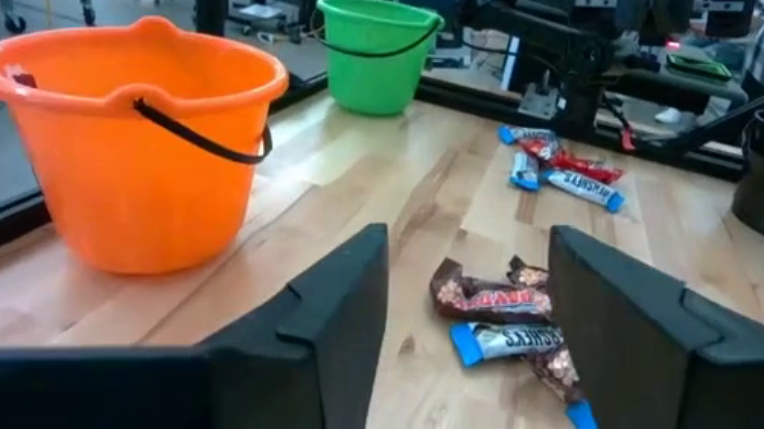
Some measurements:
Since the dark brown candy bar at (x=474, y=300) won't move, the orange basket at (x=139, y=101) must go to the right in the image to meet it.
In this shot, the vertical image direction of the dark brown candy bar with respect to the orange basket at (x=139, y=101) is down.
